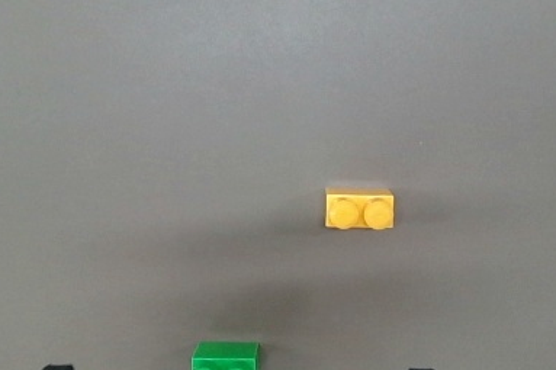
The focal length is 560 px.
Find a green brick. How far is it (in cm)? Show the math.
Position in the image: (227, 364)
Edge pixels: (192, 368), (257, 368)
Apparent size = 257 - 192 = 65 px
Physical size ≈ 6.3 cm
Depth = focal length * physical size / apparent size = 560 * 6.3 / 65 = 54.3 cm
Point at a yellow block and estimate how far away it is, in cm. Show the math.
Position in the image: (350, 206)
Edge pixels: (325, 208), (394, 208)
Apparent size = 394 - 325 = 69 px
Physical size ≈ 6.2 cm
Depth = focal length * physical size / apparent size = 560 * 6.2 / 69 = 50.3 cm
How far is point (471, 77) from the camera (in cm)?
53.6
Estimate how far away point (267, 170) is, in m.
0.556
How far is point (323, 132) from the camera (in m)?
0.549
